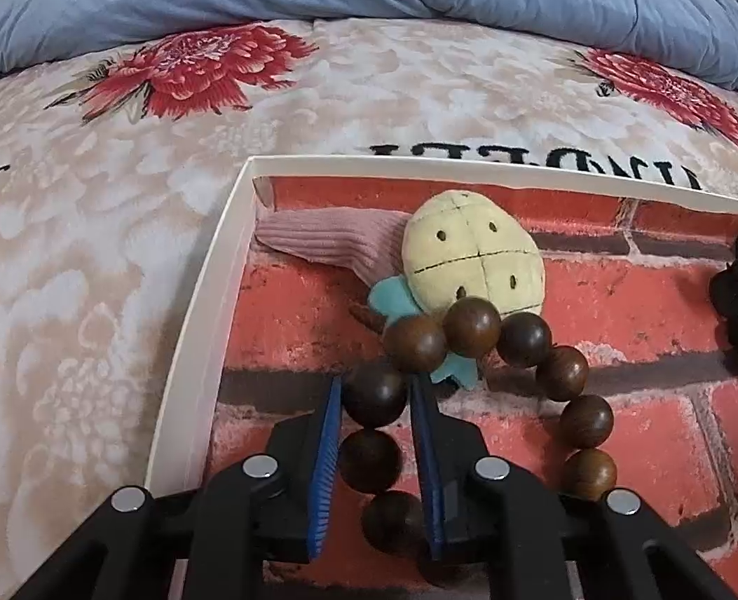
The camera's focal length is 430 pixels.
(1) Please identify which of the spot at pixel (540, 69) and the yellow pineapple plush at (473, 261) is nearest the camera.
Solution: yellow pineapple plush at (473, 261)
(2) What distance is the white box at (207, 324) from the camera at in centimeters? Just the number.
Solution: 14.6
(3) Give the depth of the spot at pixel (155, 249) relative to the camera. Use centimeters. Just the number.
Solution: 19.5
